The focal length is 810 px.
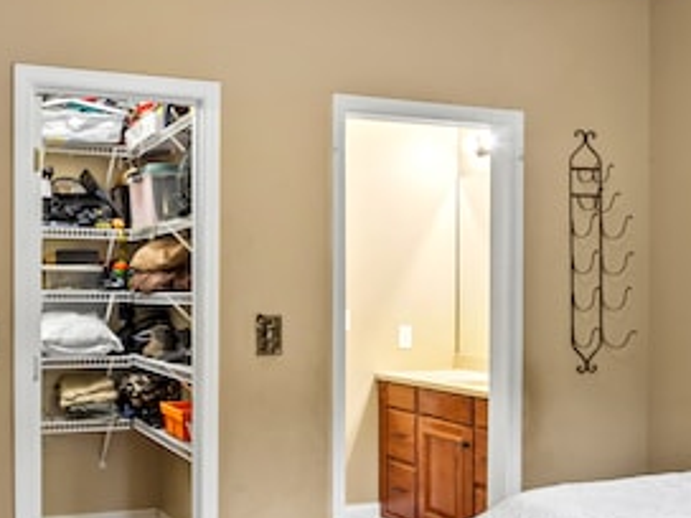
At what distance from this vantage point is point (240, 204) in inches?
115

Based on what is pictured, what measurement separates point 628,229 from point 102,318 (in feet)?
8.21

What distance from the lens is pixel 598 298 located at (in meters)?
3.76

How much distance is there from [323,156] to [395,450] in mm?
2167

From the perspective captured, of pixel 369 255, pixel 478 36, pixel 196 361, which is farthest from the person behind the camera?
pixel 369 255

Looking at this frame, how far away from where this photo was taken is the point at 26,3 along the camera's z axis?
8.44 ft

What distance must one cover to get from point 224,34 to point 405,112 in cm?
78

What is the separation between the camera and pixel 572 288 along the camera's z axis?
3690 mm

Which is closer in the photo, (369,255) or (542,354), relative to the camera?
(542,354)

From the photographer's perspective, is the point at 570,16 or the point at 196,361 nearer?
the point at 196,361

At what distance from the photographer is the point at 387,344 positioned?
4.85 metres

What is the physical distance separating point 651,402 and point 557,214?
95 centimetres

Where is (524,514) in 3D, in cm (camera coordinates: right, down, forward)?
(37, 55, 183)

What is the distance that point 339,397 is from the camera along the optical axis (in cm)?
307

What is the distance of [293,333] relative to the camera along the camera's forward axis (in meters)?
3.00

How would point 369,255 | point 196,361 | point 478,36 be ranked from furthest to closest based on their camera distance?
1. point 369,255
2. point 478,36
3. point 196,361

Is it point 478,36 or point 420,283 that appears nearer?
point 478,36

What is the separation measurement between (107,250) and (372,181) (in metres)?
1.63

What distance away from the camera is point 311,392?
3.03m

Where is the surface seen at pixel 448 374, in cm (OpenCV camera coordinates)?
(55, 65, 469)

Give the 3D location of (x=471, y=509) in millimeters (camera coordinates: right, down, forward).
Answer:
(577, 1201, 3999)

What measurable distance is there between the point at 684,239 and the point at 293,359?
5.94 ft

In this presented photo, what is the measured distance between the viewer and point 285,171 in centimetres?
301
